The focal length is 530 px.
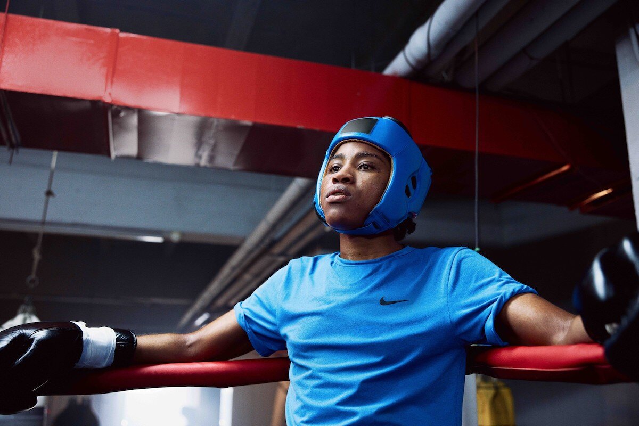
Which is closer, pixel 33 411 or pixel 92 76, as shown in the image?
pixel 92 76

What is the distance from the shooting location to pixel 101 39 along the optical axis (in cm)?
246

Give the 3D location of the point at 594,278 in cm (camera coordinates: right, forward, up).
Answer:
(35, 67, -8)

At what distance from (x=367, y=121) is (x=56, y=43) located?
5.80ft

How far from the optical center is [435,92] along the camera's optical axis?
294 cm

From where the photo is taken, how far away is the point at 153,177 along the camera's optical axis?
550 cm

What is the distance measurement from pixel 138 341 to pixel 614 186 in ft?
10.8

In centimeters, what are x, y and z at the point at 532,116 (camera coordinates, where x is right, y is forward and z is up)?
(125, 312, 57)

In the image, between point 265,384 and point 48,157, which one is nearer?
point 265,384

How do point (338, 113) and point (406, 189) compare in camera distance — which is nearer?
point (406, 189)

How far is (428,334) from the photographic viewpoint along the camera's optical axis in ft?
3.28

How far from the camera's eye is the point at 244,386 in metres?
1.25

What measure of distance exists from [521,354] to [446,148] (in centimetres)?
213

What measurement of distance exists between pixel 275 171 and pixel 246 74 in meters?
0.73

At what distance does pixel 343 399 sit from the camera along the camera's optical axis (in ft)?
3.28

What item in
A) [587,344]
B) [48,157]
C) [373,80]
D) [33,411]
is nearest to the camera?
[587,344]

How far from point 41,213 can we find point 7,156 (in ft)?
2.05

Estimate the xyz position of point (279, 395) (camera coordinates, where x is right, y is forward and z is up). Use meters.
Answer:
(-0.10, 1.31, -0.45)

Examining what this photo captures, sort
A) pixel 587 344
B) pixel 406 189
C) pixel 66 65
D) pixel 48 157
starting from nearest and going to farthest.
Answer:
pixel 587 344 → pixel 406 189 → pixel 66 65 → pixel 48 157

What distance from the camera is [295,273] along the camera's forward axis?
128 cm

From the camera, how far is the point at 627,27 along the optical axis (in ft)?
8.58

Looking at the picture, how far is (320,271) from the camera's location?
4.10 feet

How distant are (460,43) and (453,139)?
1.64 ft
